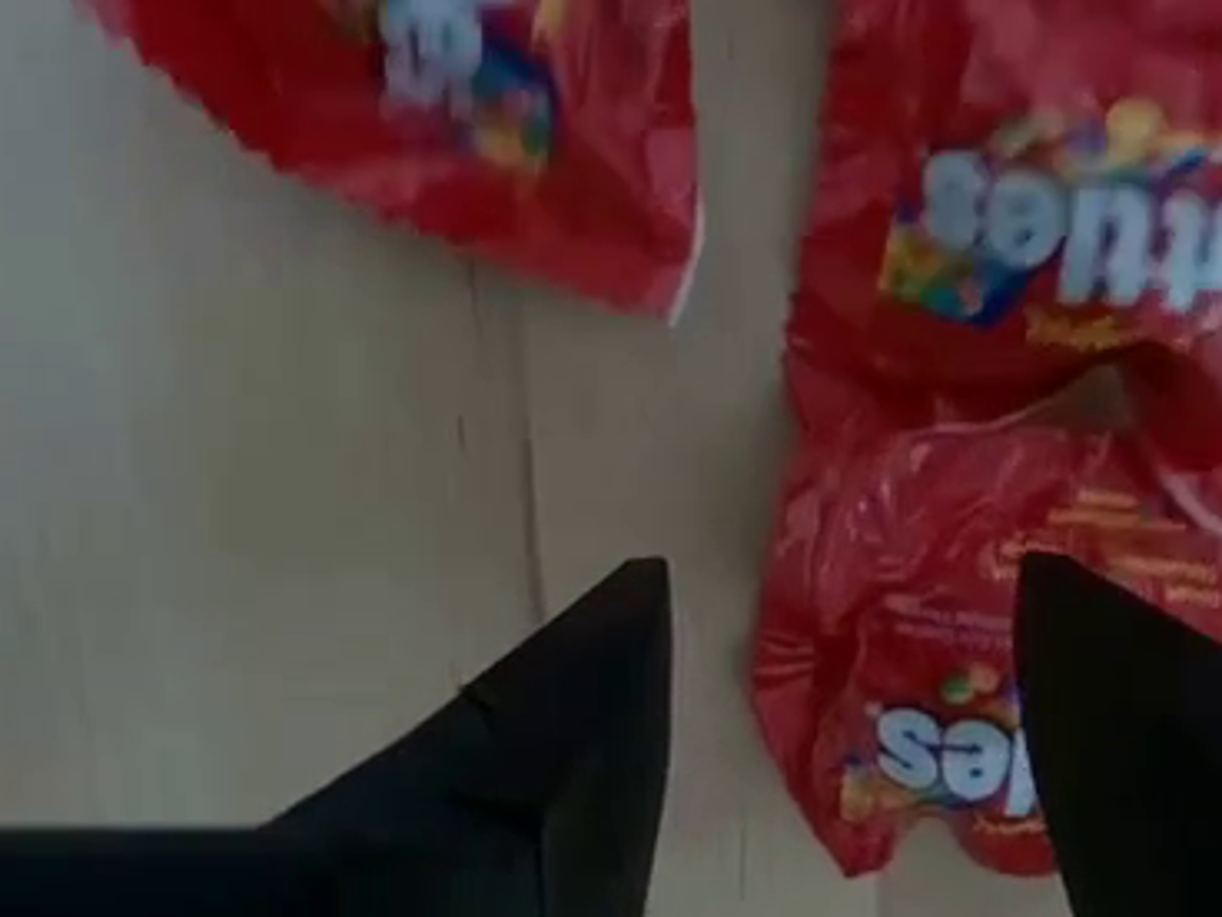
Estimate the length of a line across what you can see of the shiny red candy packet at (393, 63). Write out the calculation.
Real size ≈ 5.6 cm
Edge pixels: (151, 63), (689, 63)
Size in the image = 689 − 151 = 538 px
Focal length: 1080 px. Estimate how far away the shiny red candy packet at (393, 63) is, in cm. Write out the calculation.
Depth = focal length × real size / size in the image = 1080 × 5.6 / 538 = 11.2 cm
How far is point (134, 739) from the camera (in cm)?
13.8
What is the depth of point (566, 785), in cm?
6.7
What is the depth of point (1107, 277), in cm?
12.6
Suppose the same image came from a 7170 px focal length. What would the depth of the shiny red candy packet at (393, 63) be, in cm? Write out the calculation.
Depth = focal length × real size / size in the image = 7170 × 5.6 / 538 = 74.6 cm
